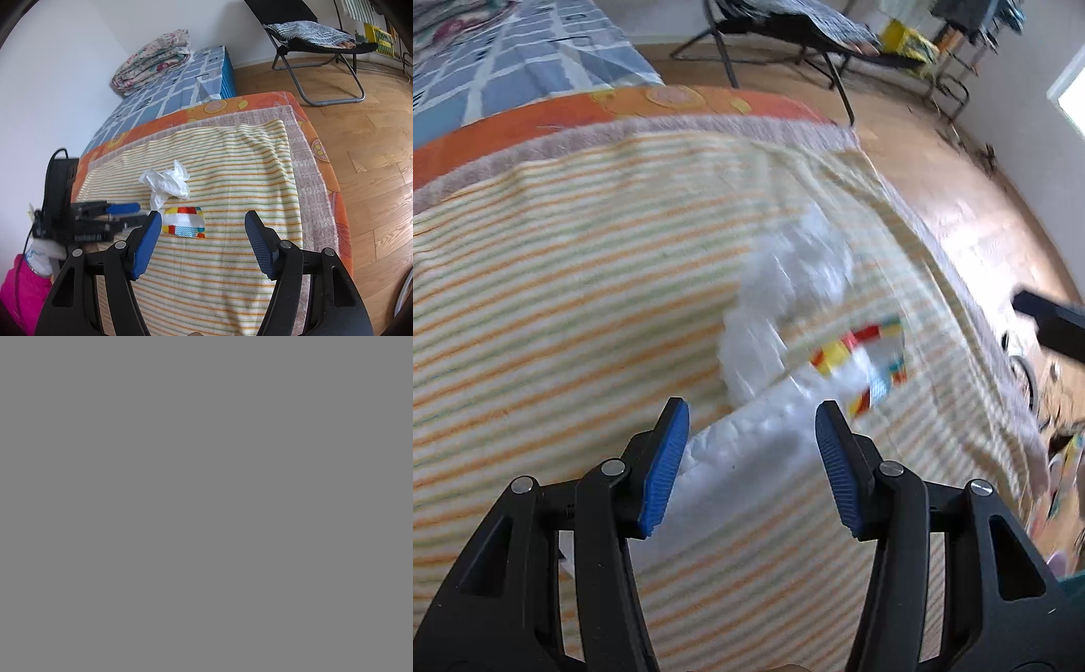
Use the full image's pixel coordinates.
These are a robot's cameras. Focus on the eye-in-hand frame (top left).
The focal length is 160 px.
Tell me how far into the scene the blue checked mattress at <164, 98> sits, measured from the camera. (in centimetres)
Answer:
64.9
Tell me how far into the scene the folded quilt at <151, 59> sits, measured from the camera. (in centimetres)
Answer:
95.9
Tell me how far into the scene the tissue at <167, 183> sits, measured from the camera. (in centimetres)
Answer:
21.2
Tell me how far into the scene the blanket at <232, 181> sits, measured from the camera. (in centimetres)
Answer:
22.2
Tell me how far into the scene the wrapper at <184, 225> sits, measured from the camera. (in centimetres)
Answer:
21.2
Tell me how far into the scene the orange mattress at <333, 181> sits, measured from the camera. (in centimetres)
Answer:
17.2
